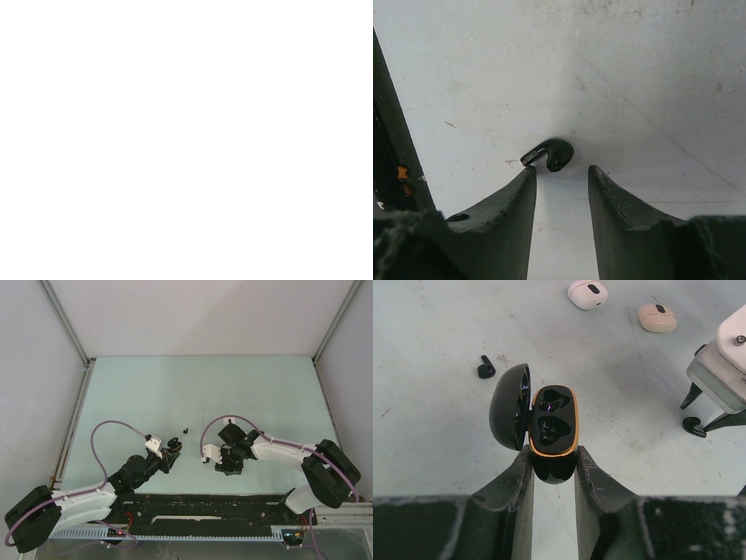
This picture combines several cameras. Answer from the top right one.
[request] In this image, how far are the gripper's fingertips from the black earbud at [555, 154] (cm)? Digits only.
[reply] 1.3
